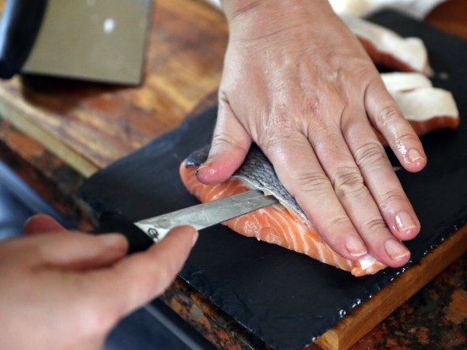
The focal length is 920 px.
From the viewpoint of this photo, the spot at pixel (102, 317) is 15.5 inches away.
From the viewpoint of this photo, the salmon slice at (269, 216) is 20.6 inches away.
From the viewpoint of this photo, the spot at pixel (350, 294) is 19.7 inches away.
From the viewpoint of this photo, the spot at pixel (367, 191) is 20.7 inches away.
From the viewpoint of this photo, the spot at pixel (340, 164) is 21.2 inches away.
